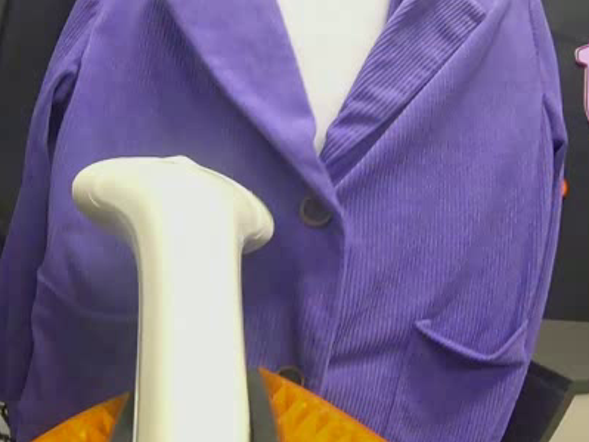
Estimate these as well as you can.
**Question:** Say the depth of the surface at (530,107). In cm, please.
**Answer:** About 36.2 centimeters

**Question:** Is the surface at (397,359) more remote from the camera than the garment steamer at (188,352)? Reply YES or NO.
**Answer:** YES

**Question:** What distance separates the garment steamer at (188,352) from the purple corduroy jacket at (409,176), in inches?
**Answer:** About 10.1 inches

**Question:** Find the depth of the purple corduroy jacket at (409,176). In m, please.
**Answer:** About 0.339 meters

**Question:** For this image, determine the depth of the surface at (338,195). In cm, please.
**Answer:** About 32.2 centimeters

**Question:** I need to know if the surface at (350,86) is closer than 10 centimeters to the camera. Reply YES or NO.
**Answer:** NO

